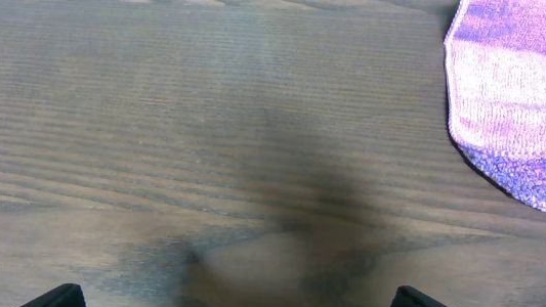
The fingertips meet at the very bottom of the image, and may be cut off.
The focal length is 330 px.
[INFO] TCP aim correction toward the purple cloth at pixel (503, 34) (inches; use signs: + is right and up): (7.7, 2.6)
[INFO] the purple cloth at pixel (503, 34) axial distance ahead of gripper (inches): 7.6
